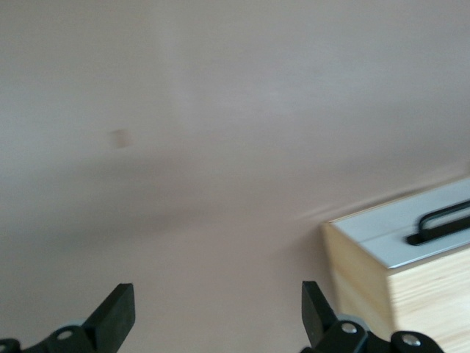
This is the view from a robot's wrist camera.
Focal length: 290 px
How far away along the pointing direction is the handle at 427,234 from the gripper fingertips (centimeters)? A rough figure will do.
25 centimetres from the fingertips.
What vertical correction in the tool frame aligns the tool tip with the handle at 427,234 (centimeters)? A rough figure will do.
It's 4 centimetres down in the gripper's frame.
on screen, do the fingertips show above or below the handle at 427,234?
In the image, the fingertips are below the handle at 427,234.
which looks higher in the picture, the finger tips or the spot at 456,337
In the picture, the finger tips appear higher than the spot at 456,337.
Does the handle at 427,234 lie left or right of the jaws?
Right, no doubt.
